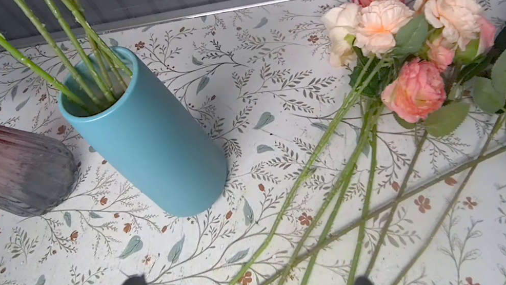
I'm curious how wide the peach rose at pixel (x=414, y=95) is. Give it in centimeters. No need to be exact. Tell me briefly.
Answer: For the peach rose at pixel (x=414, y=95), the width is 6 centimeters.
Could you estimate how far the pink vase at pixel (x=14, y=167) is from the camera, in centimeters? No need to be exact. Tell me briefly.
Answer: The camera is separated from the pink vase at pixel (x=14, y=167) by 41 centimeters.
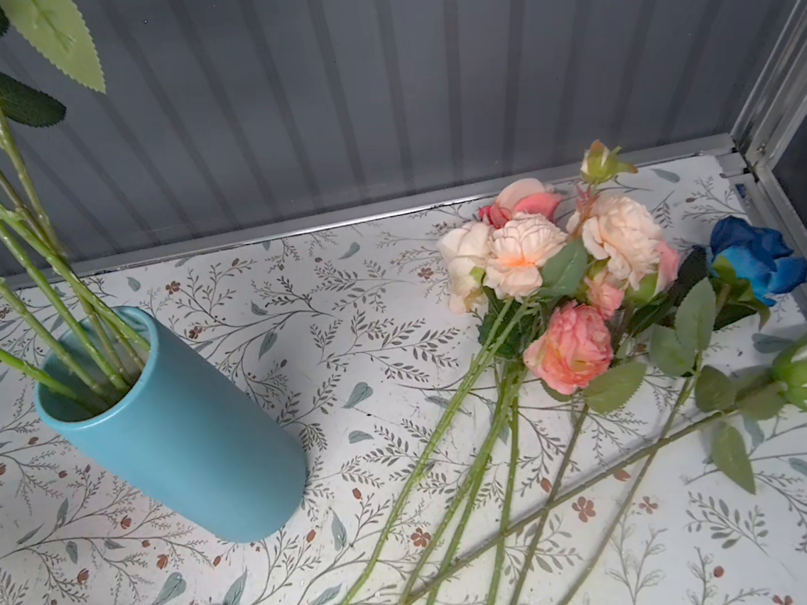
Could you estimate how far the blue rose at pixel (x=755, y=249) is from the camera, in centimeters? No need to be exact. Tell me briefly.
Answer: The camera is separated from the blue rose at pixel (x=755, y=249) by 37 centimeters.
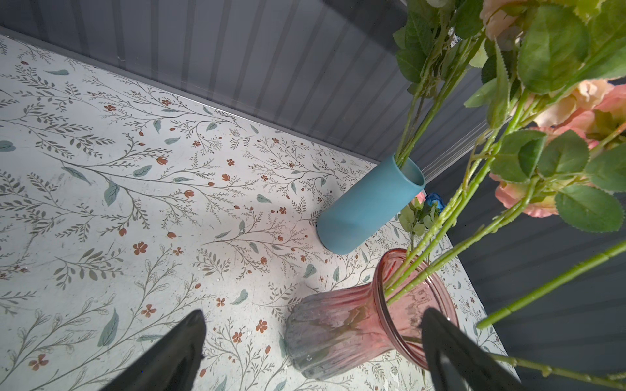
Could you estimate how far the blue vase at pixel (x=375, y=200) is from the camera, in centimeters? No need to be exact. Tell me briefly.
Answer: The camera is separated from the blue vase at pixel (x=375, y=200) by 36 centimeters.
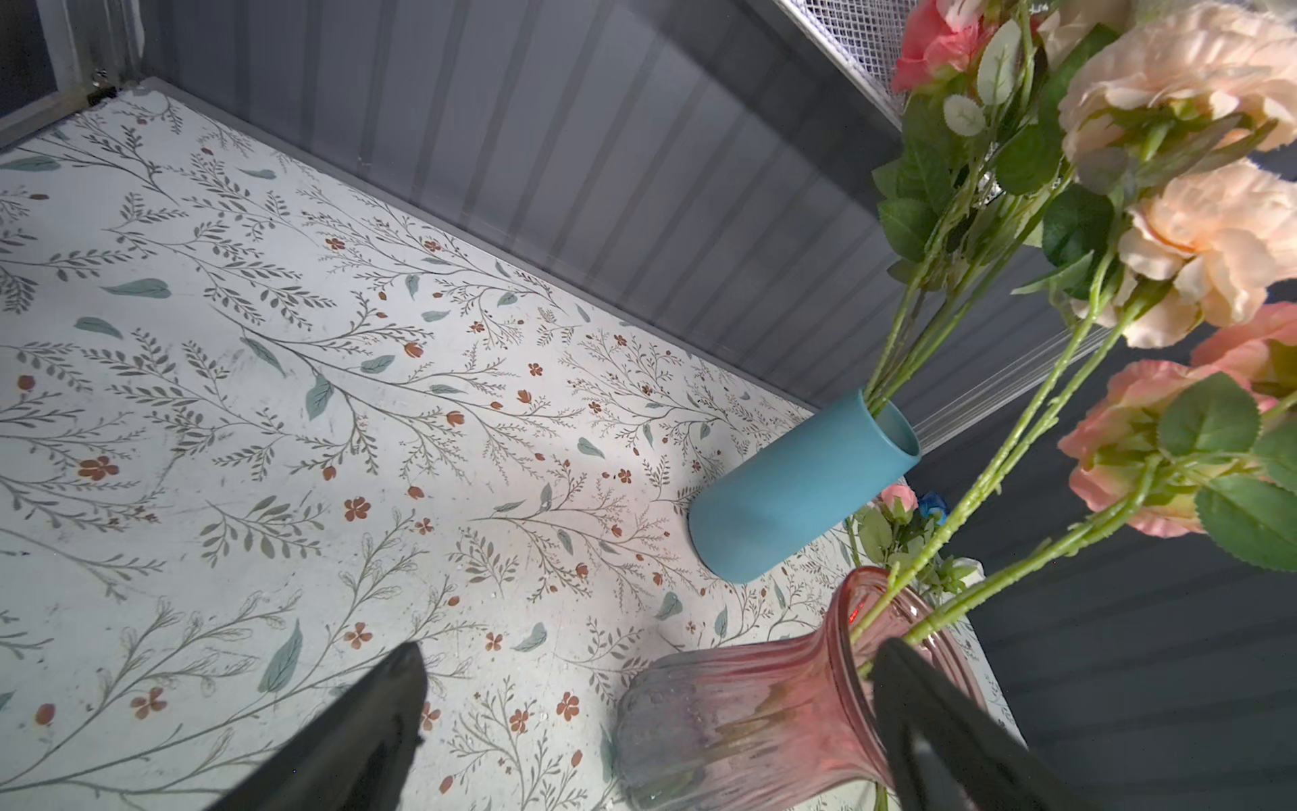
Could you estimate how far the pink vase at pixel (x=745, y=728) is from the camera, in centimeters? No need to be exact. Tell me briefly.
Answer: The camera is separated from the pink vase at pixel (x=745, y=728) by 25 centimeters.
